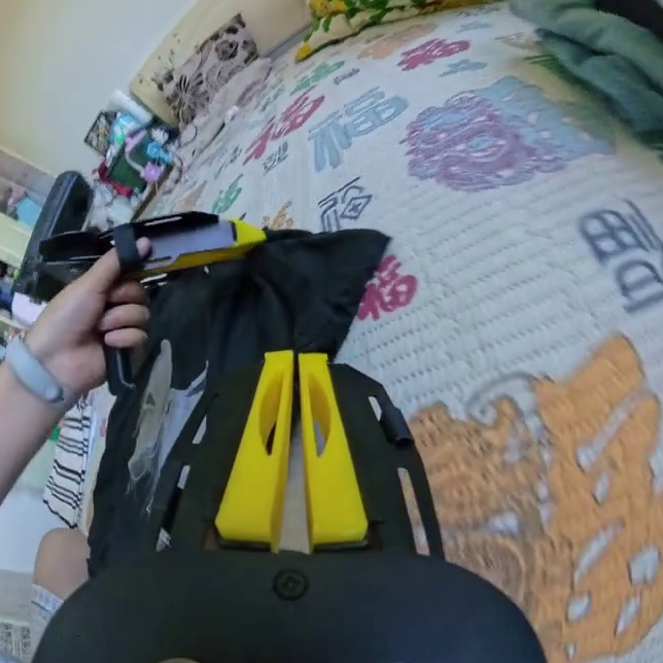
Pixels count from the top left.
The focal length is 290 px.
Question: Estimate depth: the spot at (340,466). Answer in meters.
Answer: The depth is 0.071 meters.

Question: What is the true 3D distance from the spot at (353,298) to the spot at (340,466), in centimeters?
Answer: Somewhere around 16.6 centimeters.

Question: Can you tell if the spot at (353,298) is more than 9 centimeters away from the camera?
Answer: Yes

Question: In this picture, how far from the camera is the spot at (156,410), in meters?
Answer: Roughly 0.411 meters.

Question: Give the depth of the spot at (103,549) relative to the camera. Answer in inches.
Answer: About 14.0 inches.

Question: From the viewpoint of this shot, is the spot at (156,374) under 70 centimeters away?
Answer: Yes

